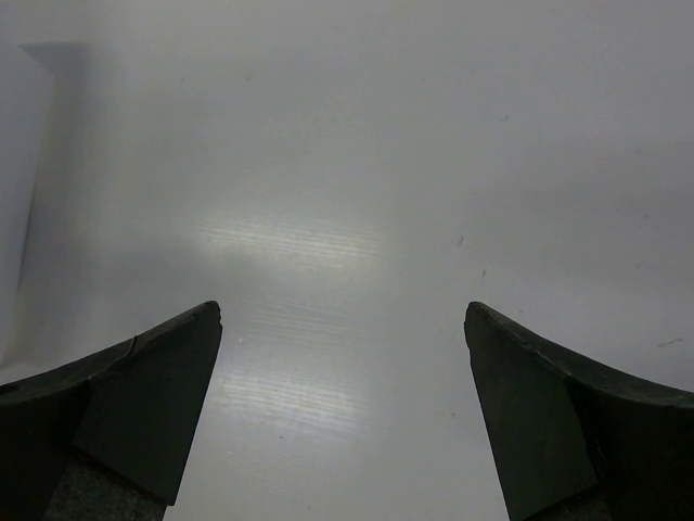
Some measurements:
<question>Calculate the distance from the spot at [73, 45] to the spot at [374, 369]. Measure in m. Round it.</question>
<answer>The actual distance between the spot at [73, 45] and the spot at [374, 369] is close to 0.52 m.</answer>
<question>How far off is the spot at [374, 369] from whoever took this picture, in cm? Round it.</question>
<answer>The spot at [374, 369] is at a depth of 39 cm.</answer>
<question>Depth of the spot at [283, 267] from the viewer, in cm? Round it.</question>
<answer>The spot at [283, 267] sits 42 cm from the camera.</answer>
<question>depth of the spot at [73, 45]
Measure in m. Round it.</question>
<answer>Along the camera's viewing axis, the spot at [73, 45] is 0.51 m out.</answer>
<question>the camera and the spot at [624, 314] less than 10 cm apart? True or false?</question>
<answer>false</answer>
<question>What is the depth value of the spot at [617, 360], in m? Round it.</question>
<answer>From where the picture was taken, the spot at [617, 360] is about 0.34 m away.</answer>
